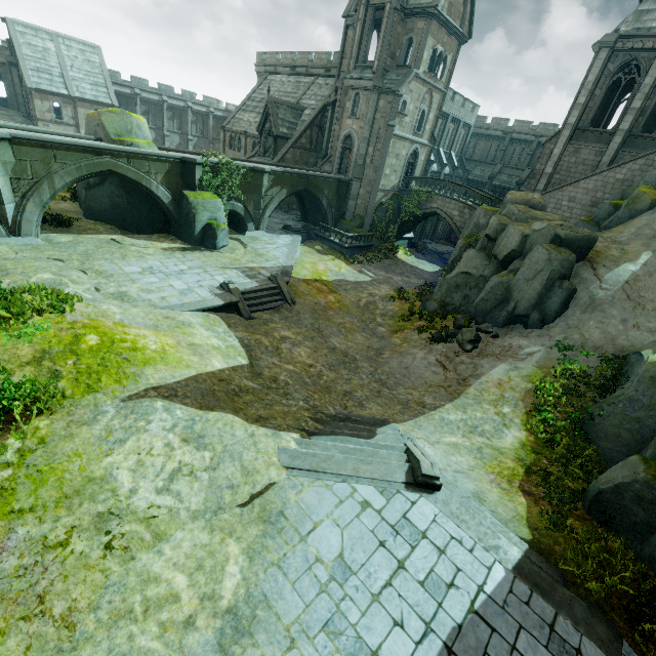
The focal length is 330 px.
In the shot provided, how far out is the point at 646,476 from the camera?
7684mm

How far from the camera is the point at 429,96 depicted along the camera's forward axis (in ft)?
99.5

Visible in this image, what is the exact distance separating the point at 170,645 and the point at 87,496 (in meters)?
3.05

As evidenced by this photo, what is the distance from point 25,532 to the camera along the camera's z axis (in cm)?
564

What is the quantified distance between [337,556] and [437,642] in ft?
7.10

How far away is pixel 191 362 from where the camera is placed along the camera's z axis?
10.6 metres

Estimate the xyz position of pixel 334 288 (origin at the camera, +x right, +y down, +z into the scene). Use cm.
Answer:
(46, -270, 2244)

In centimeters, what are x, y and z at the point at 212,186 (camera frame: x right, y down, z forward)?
(-776, -956, 2208)

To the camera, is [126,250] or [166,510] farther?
[126,250]

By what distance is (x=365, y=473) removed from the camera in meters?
8.59

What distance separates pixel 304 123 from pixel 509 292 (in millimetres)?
28513

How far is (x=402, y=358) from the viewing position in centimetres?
1634

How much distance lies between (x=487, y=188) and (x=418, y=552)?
151 ft

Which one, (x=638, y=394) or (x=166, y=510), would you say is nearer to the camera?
(x=166, y=510)

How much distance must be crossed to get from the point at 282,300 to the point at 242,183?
1108cm

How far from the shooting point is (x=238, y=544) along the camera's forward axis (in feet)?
21.6

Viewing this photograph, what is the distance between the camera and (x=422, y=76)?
28.3 meters

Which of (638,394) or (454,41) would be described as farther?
(454,41)

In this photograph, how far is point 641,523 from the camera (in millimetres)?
7824

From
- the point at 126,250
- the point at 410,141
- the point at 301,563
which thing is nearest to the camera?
the point at 301,563

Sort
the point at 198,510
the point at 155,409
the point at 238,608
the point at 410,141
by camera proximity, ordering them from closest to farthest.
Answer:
the point at 238,608 → the point at 198,510 → the point at 155,409 → the point at 410,141

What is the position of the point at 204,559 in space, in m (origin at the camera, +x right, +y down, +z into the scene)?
(-2.35, 4.40, 6.25)

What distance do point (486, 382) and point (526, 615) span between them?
8565mm
